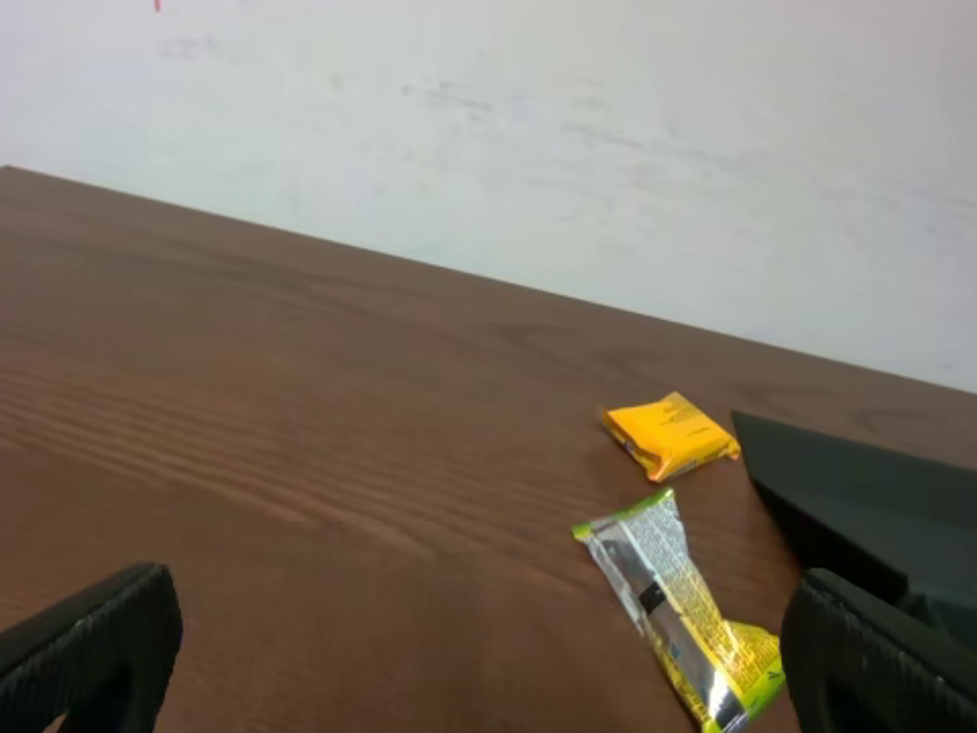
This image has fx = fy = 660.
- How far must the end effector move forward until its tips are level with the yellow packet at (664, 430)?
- 28.1 centimetres.
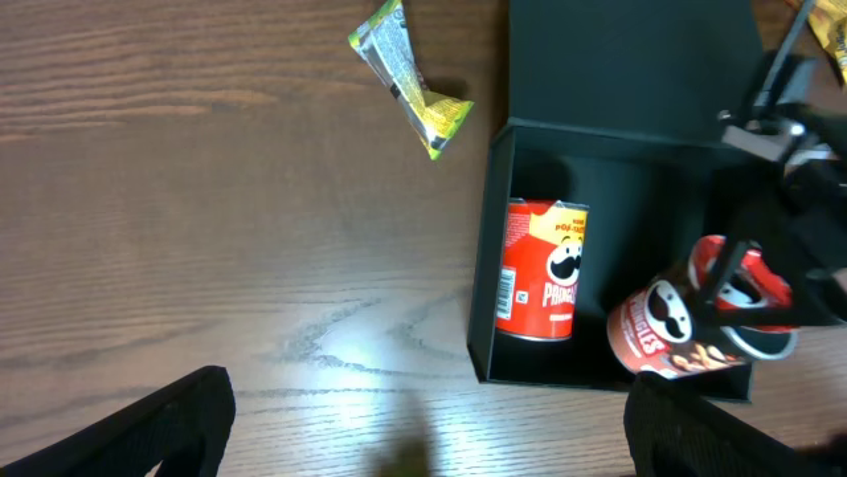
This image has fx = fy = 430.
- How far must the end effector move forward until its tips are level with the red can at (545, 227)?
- 20.8 centimetres.
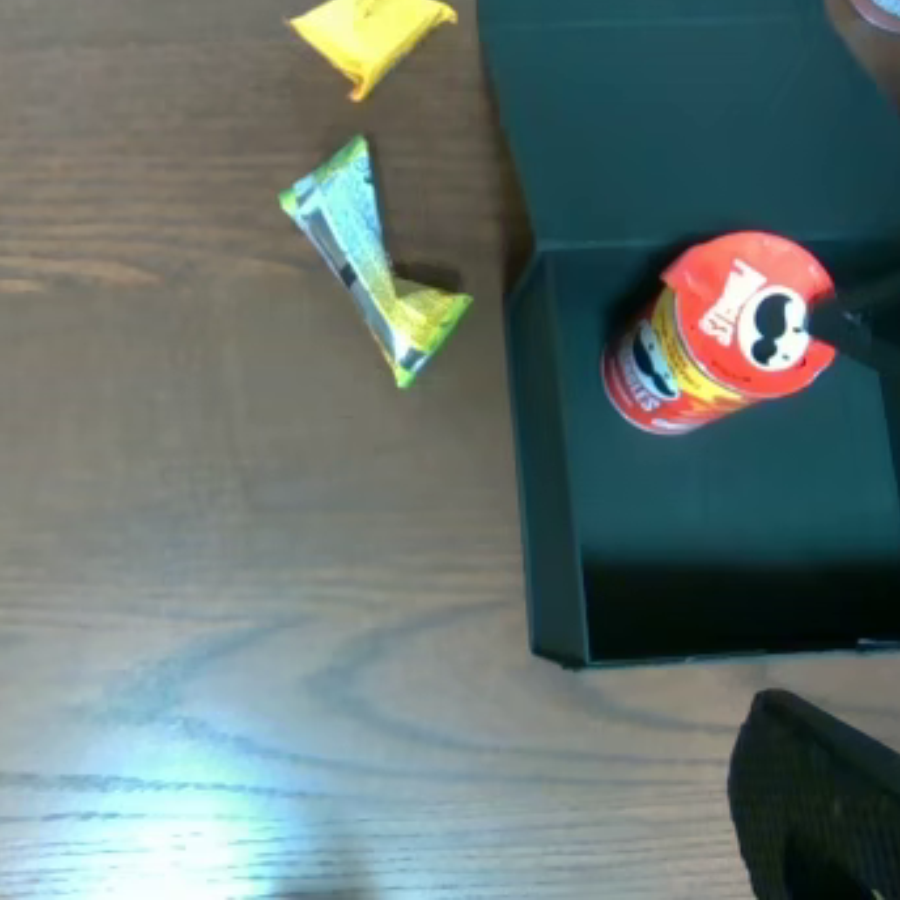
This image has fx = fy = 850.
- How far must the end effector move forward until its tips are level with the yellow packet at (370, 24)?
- 43.4 centimetres.
